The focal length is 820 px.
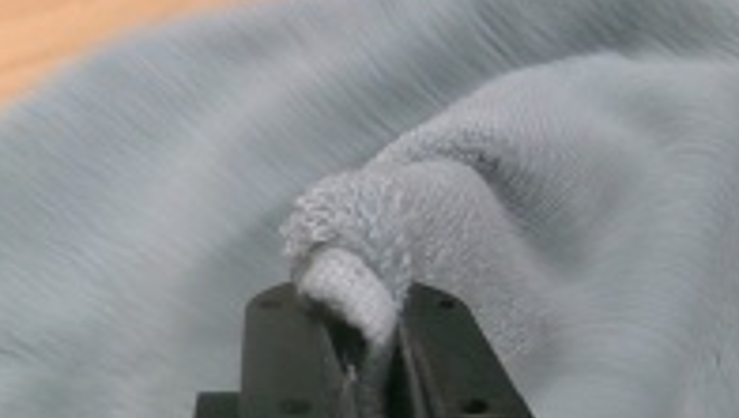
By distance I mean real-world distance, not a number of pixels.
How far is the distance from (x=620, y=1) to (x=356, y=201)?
0.17 m

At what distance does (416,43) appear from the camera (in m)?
0.28

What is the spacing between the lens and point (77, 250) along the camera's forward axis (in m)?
0.23

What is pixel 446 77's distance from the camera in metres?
0.28

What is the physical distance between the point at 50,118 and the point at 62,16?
0.452 feet

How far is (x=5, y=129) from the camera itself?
0.793 ft

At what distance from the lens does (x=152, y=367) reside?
8.12 inches

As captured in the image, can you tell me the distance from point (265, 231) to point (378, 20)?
0.09 m

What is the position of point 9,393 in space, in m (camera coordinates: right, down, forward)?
(-0.091, 0.047, 0.195)

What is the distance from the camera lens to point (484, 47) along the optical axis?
0.28m

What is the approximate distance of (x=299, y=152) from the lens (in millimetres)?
248

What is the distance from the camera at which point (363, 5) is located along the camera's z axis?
28.6 centimetres

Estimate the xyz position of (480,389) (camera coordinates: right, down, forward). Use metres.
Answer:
(0.011, 0.019, 0.086)

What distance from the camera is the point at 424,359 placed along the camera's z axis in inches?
3.64

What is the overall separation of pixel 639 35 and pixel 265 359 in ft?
0.74

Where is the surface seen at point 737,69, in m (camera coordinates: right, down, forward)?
(0.113, -0.042, 0.276)
